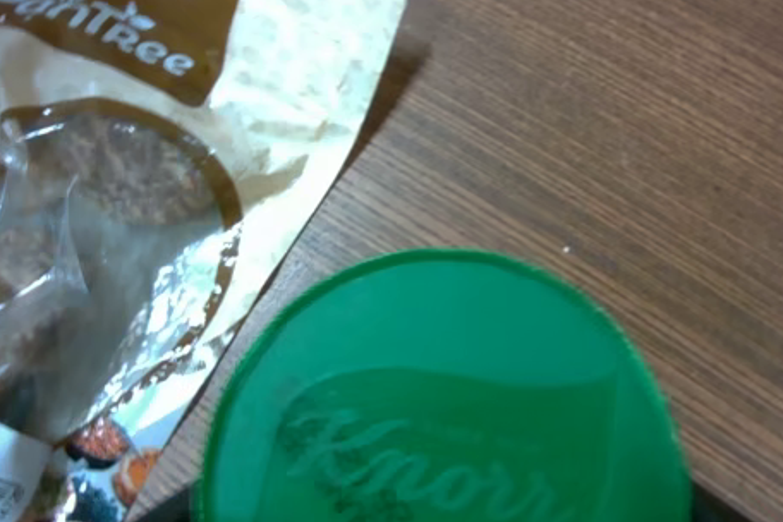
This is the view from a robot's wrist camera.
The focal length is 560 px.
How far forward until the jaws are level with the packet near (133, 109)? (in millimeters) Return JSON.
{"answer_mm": 84}
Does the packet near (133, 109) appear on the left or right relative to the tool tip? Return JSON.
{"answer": "left"}
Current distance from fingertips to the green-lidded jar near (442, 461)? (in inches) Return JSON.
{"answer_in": 1.0}
